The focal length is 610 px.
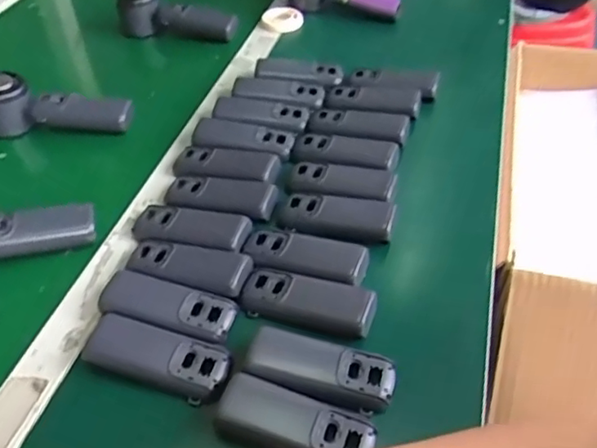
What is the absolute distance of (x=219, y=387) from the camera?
43.3 centimetres

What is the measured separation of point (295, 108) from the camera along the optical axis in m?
0.670

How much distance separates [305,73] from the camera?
27.86 inches

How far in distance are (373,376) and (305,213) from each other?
17.6 cm

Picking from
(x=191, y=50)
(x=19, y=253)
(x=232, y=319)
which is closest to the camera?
(x=232, y=319)

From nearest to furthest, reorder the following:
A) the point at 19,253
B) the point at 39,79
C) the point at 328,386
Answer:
1. the point at 328,386
2. the point at 19,253
3. the point at 39,79

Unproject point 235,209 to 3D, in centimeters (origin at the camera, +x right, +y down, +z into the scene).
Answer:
(-5.7, -1.3, 55.7)

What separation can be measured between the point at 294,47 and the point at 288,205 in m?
0.388

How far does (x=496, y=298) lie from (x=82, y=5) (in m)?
1.696

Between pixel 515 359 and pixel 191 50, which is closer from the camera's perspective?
pixel 515 359

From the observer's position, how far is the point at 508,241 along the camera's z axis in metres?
0.918

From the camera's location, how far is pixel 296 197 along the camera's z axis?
1.870 feet

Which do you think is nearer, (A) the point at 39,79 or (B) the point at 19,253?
(B) the point at 19,253

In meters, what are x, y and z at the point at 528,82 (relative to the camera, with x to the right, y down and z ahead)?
(0.307, -0.188, 0.819)

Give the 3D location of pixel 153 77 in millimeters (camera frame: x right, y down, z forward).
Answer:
(-199, -202, 847)

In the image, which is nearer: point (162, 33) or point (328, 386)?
point (328, 386)

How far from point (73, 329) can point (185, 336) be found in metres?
0.097

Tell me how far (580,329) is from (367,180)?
0.224m

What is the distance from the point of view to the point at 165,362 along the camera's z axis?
443 millimetres

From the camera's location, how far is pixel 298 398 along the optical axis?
42.4 centimetres

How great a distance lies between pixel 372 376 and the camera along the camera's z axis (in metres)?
0.433

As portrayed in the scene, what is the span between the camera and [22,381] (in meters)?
0.451

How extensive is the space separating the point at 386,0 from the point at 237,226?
0.461 metres
